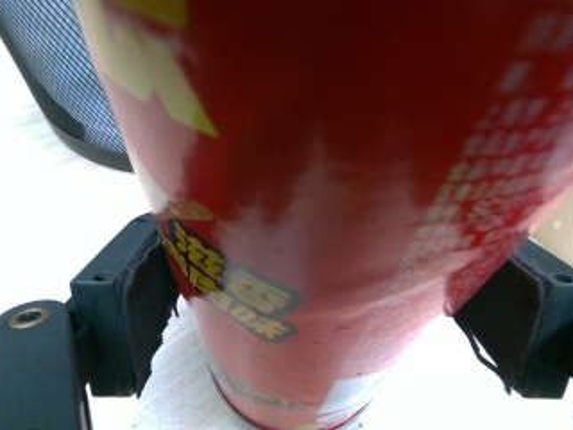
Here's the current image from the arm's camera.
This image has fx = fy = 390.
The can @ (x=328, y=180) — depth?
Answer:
I'd say 4.1 cm.
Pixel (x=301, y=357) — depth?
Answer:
I'd say 7.2 cm.
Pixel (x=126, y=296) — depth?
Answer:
I'd say 7.1 cm.
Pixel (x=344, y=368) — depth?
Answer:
I'd say 7.7 cm.
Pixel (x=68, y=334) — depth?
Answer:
I'd say 6.1 cm.
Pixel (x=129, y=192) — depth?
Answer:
I'd say 22.9 cm.
